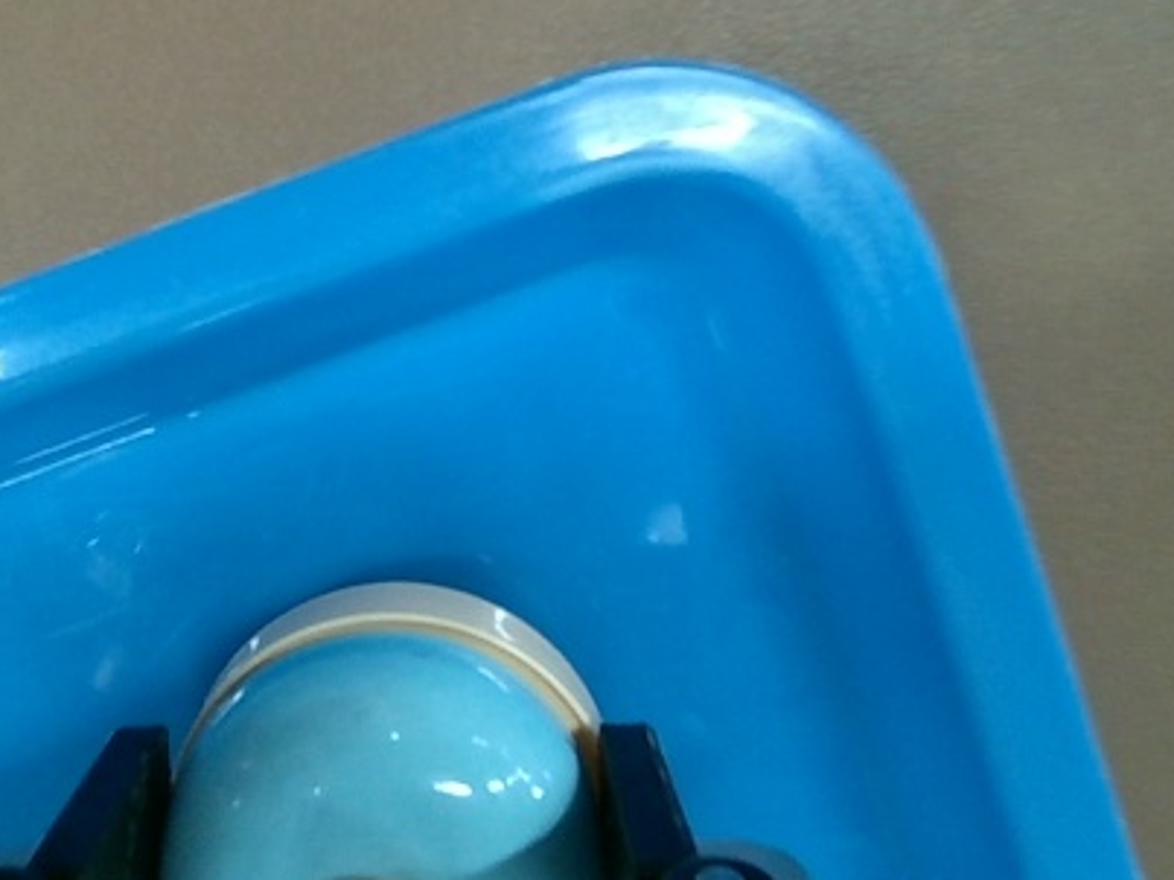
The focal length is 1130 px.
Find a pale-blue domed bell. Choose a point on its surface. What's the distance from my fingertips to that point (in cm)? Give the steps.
Where the fingertips would meet: at (381, 773), depth ≈ 16.4 cm
Pale-blue domed bell: at (385, 829), depth ≈ 12.9 cm
Ahead = object depth - fingertip depth = 12.9 - 16.4 = -3.5 cm
Right of the fingertips ≈ 0.3 cm
Down from the fingertips ≈ -0.6 cm
Straight-line distance = √(ahead² + right² + down²) = √((-3.5)² + 0.3² + (-0.6)²) = 3.6 cm
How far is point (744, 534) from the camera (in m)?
0.17
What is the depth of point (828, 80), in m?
0.17
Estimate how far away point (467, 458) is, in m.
0.17
